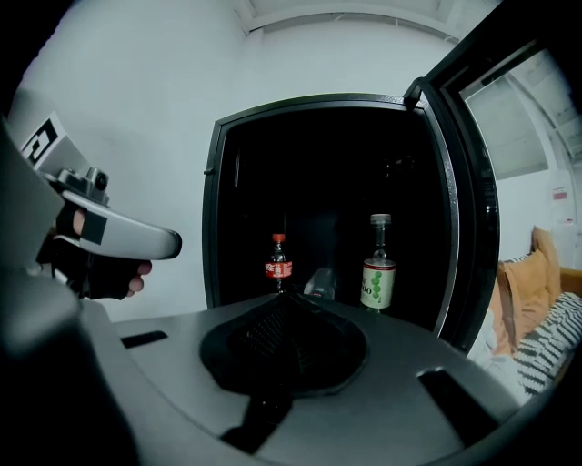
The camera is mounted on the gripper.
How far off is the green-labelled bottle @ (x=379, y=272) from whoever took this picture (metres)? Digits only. 0.213
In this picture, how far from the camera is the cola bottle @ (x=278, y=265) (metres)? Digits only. 0.276
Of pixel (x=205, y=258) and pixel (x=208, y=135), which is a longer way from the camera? pixel (x=208, y=135)
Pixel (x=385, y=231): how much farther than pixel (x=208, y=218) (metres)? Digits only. 0.033
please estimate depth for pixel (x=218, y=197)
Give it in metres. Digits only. 0.195
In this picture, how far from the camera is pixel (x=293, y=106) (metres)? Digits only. 0.171
